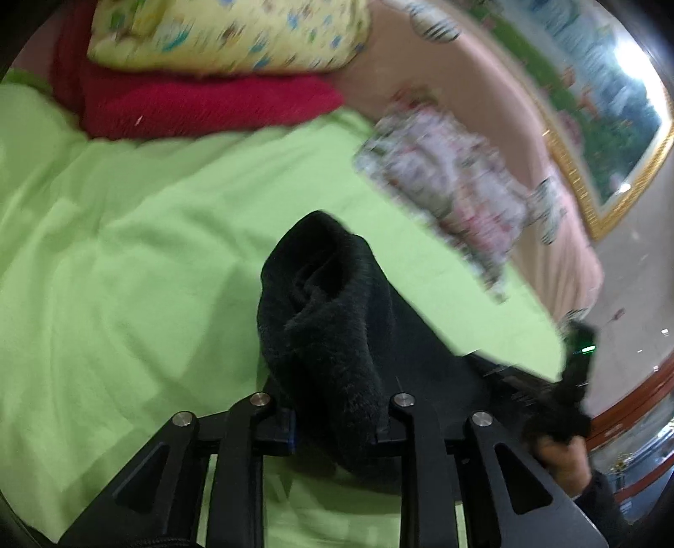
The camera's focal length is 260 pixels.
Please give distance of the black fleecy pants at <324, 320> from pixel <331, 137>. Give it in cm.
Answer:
40 cm
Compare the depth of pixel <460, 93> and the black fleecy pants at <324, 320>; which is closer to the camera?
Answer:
the black fleecy pants at <324, 320>
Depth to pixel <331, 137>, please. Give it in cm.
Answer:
39 cm
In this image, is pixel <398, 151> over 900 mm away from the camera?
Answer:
nope
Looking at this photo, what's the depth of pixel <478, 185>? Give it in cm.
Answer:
43 cm
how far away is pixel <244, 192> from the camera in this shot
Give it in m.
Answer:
0.19 m
